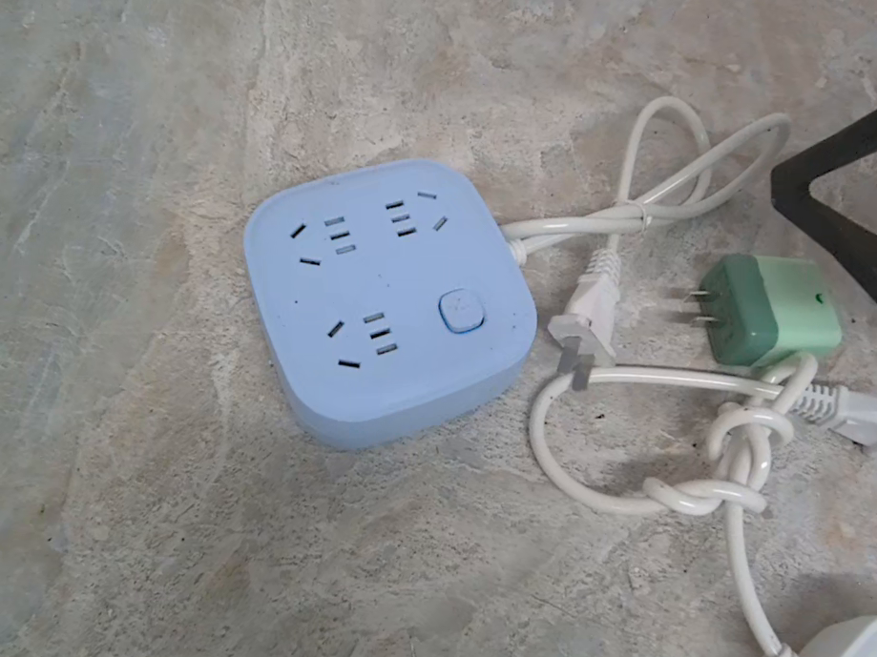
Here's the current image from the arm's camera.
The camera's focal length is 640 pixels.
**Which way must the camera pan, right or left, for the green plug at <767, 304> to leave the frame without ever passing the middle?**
left

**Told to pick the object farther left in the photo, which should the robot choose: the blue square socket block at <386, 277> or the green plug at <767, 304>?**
the blue square socket block

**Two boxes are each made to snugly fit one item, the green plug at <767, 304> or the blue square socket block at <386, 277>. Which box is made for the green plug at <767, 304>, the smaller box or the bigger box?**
the smaller box

